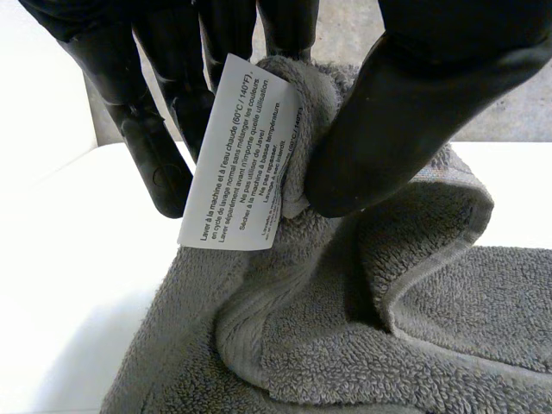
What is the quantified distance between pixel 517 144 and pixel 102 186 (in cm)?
76.4

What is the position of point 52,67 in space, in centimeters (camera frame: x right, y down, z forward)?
(-33.5, -21.2, 50.1)

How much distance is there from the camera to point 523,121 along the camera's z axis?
0.678 metres

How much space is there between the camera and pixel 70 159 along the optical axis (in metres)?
0.546

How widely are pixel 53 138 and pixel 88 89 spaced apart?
0.129m

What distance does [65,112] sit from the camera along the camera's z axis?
53.2 cm

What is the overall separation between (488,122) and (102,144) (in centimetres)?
75.4

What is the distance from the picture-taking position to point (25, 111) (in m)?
0.454

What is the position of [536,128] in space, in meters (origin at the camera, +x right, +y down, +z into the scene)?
(0.532, -0.167, 0.686)

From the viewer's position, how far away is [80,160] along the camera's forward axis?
1.721ft

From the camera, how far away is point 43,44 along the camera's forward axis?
483 mm

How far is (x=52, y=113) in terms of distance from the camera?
0.503 meters

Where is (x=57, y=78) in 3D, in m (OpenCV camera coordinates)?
(-0.334, -0.201, 0.511)

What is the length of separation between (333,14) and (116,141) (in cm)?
45.3

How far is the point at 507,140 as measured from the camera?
0.690 meters

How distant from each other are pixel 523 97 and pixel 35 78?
844 millimetres

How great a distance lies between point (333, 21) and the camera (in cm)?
57.8
